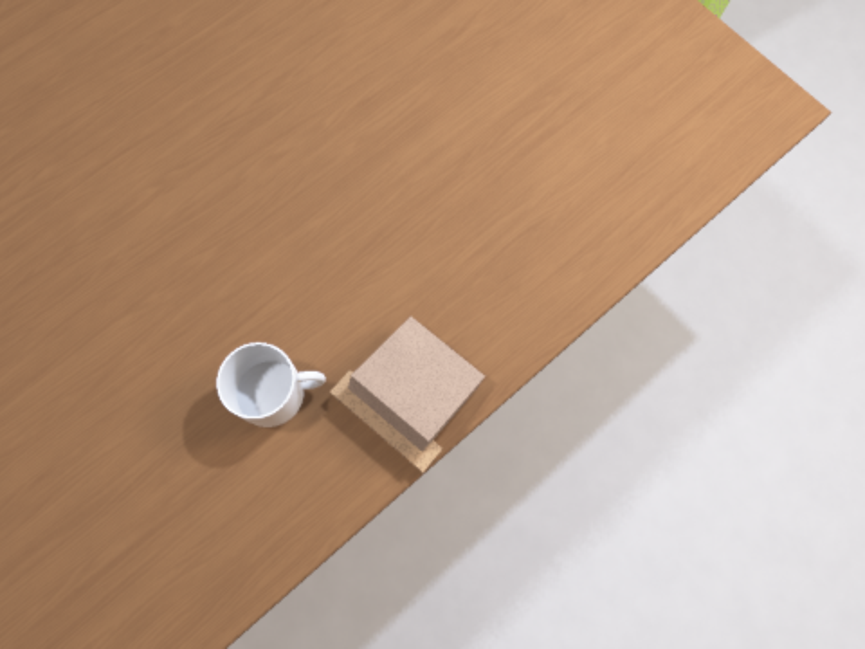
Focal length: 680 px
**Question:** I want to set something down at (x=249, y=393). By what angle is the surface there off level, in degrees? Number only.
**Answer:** 0

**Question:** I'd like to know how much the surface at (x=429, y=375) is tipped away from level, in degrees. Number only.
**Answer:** 16

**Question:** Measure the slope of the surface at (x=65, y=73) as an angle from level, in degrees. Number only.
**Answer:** 0

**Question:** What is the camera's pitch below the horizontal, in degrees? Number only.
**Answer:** 73

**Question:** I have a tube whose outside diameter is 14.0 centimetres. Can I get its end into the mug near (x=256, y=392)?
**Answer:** no

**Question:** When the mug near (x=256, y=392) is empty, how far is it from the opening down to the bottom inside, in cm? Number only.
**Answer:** 6.9

